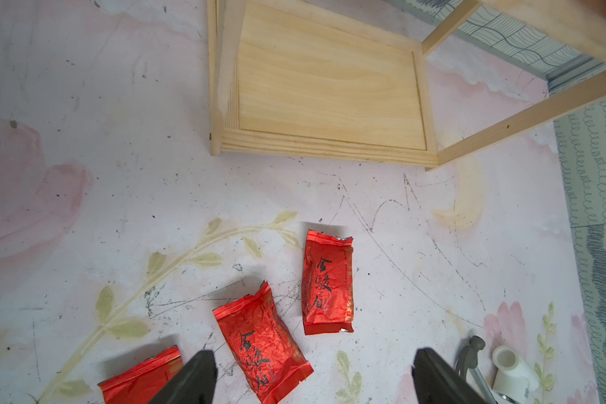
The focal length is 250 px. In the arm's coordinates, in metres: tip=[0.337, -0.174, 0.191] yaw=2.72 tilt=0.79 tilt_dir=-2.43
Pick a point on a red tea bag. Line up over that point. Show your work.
Red tea bag: at (129, 390)
Spot straight below the gripper: (249, 317)
Offset right in the image ≈ -0.086 m
Offset up in the image ≈ -0.047 m
Image right, in the arm's axes = (cos(yaw), sin(yaw)) = (cos(2.72), sin(2.72)) = (-0.912, 0.409)
Image up, in the arm's axes = (-sin(yaw), cos(yaw)) = (-0.409, -0.912)
Move = offset right × image right + offset up × image up = -0.086 × (-0.912, 0.409) + (-0.047) × (-0.409, -0.912) = (0.098, 0.008) m
Target = tip + move = (0.337, -0.174) + (0.098, 0.008) = (0.435, -0.166) m
Distance to move = √(0.098² + 0.008²) = 0.098 m
Lined up before the move (within 0.02 m)? 0.098 ≥ 0.02, so no
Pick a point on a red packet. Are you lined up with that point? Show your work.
Red packet: at (275, 366)
Spot straight below the gripper: (249, 317)
Offset right in the image ≈ 0.026 m
Offset up in the image ≈ -0.040 m
Image right, in the arm's axes = (cos(yaw), sin(yaw)) = (cos(2.72), sin(2.72)) = (-0.912, 0.409)
Image up, in the arm's axes = (-sin(yaw), cos(yaw)) = (-0.409, -0.912)
Move = offset right × image right + offset up × image up = 0.026 × (-0.912, 0.409) + (-0.040) × (-0.409, -0.912) = (-0.007, 0.047) m
Target = tip + move = (0.337, -0.174) + (-0.007, 0.047) = (0.330, -0.127) m
Distance to move = √((-0.007)² + 0.047²) = 0.048 m
Lined up (within 0.02 m)? 0.048 ≥ 0.02, so no
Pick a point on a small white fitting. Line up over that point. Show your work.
Small white fitting: at (516, 379)
Spot straight below the gripper: (249, 317)
Offset right in the image ≈ 0.367 m
Offset up in the image ≈ -0.092 m
Image right, in the arm's axes = (cos(yaw), sin(yaw)) = (cos(2.72), sin(2.72)) = (-0.912, 0.409)
Image up, in the arm's axes = (-sin(yaw), cos(yaw)) = (-0.409, -0.912)
Move = offset right × image right + offset up × image up = 0.367 × (-0.912, 0.409) + (-0.092) × (-0.409, -0.912) = (-0.297, 0.234) m
Target = tip + move = (0.337, -0.174) + (-0.297, 0.234) = (0.040, 0.060) m
Distance to move = √((-0.297)² + 0.234²) = 0.378 m
Lined up before the move (within 0.02 m)? 0.378 ≥ 0.02, so no
